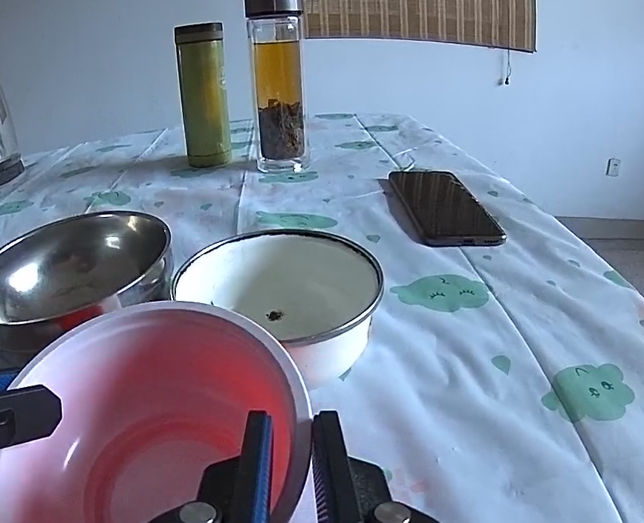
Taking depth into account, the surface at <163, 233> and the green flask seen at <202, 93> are 34 cm apart.
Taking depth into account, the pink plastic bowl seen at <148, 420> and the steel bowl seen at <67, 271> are 15 cm apart.
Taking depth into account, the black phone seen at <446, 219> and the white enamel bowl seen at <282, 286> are 18 cm apart.
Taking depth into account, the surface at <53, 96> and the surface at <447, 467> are 207 cm apart.
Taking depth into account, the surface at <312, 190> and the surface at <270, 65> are 16 cm apart.
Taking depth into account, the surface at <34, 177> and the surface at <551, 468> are 72 cm apart.
